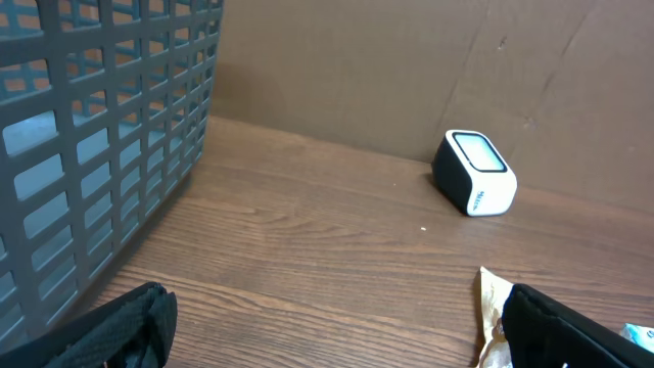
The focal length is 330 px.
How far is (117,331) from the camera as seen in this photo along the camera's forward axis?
7.2 cm

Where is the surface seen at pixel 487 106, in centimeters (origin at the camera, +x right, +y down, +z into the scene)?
(27.6, -13.5, 57.1)

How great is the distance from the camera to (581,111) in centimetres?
55.8

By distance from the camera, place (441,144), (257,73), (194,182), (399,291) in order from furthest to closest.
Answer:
(257,73) > (441,144) > (194,182) > (399,291)

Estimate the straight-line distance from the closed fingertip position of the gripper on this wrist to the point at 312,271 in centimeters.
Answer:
24.4

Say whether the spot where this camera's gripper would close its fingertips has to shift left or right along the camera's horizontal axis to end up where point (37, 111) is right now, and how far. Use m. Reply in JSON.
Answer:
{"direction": "left", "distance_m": 0.124}

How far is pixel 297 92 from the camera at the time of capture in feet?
1.95

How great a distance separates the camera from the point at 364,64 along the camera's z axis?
0.56 m

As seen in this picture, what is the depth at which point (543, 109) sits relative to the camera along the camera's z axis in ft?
1.85

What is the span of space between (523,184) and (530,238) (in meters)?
0.20

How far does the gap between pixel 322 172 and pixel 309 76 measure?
0.18m

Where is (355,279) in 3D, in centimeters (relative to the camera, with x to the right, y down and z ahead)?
(2.7, 9.5, 33.5)

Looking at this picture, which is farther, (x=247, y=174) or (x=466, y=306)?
(x=247, y=174)

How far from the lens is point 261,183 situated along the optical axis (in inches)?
17.79

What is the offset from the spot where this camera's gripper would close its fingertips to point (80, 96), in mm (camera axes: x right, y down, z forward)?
(-122, -78, 68)

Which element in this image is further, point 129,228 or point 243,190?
point 243,190

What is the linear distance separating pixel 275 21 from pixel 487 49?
1.135ft

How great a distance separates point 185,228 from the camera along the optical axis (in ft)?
1.14

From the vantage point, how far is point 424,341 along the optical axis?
0.29m

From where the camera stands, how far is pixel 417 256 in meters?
0.39

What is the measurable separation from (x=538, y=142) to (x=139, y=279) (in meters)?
0.64

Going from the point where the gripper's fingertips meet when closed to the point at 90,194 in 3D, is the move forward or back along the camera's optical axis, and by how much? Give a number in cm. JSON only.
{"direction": "forward", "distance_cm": 9.7}

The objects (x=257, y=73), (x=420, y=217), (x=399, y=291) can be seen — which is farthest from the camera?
(x=257, y=73)

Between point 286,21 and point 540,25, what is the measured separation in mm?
395

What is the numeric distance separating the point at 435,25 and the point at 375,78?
122 mm

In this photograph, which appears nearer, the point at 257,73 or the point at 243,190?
the point at 243,190

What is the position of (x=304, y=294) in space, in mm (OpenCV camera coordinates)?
(-22, 101, 305)
